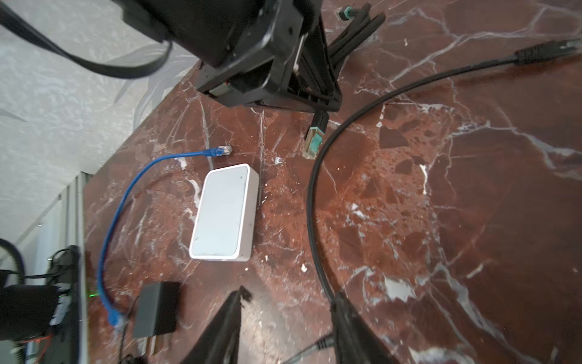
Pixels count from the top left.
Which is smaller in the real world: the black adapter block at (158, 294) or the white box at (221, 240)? the black adapter block
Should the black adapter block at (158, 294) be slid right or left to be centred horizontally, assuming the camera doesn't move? right
